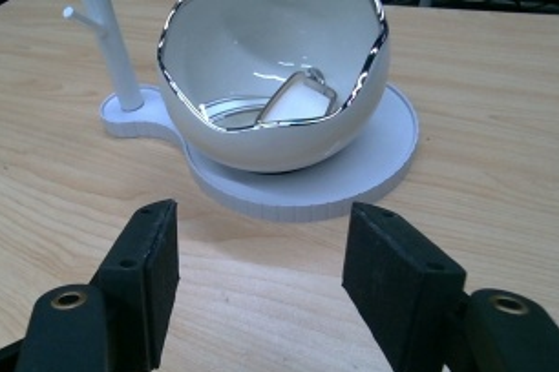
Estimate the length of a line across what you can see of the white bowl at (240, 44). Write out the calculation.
Actual size ≈ 12.2 cm
Edge pixels: (161, 86), (384, 86)
Size in the image = 384 - 161 = 223 px
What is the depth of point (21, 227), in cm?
28.5
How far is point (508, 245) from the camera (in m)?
0.219
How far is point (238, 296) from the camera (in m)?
0.223
